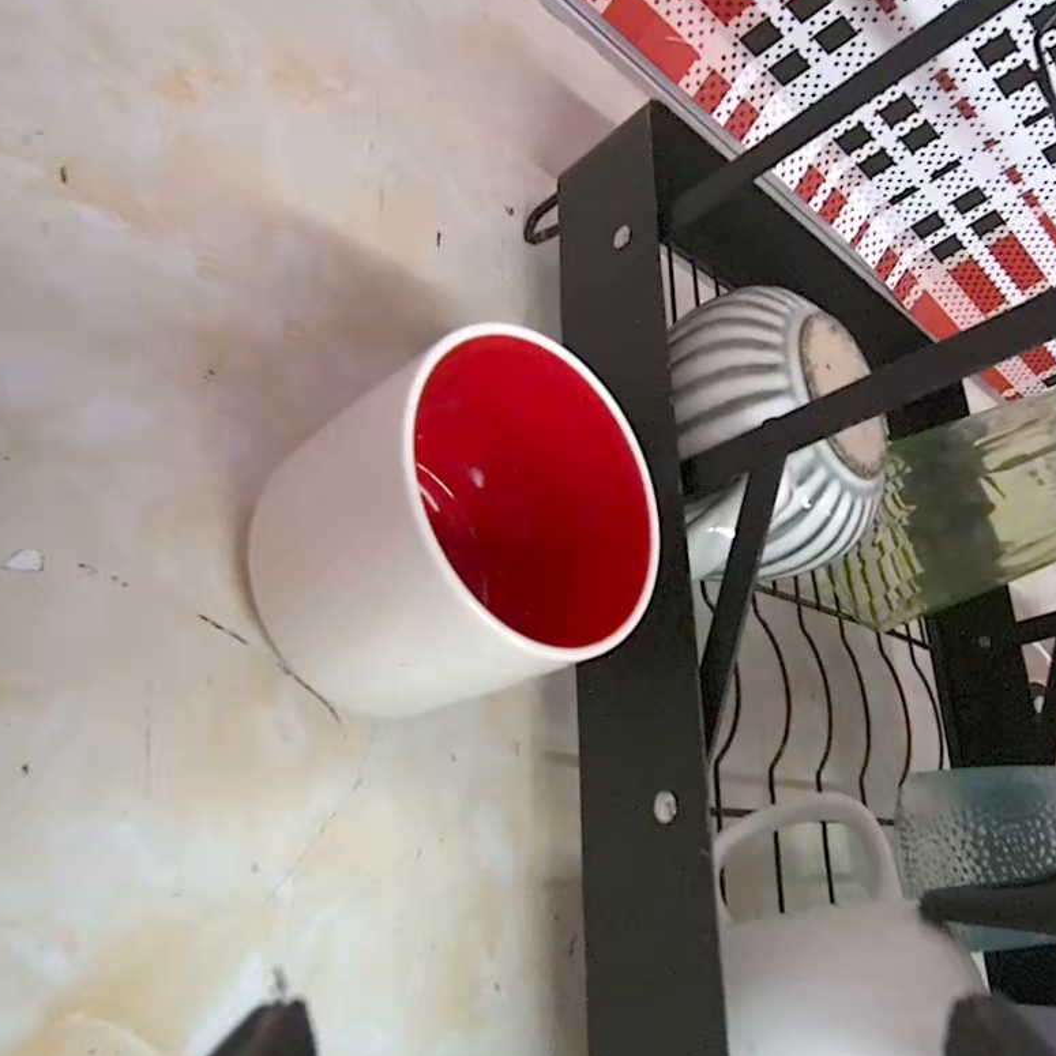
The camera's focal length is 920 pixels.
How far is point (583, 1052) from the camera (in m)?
0.288
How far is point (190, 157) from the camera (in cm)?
27.5
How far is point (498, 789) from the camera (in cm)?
29.2
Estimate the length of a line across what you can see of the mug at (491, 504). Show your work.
True span ≈ 11.0 cm
Endpoints: (251, 589), (641, 452)
Span in the image = sqrt((641 - 251)^2 + (589 - 452)^2) = 413 px
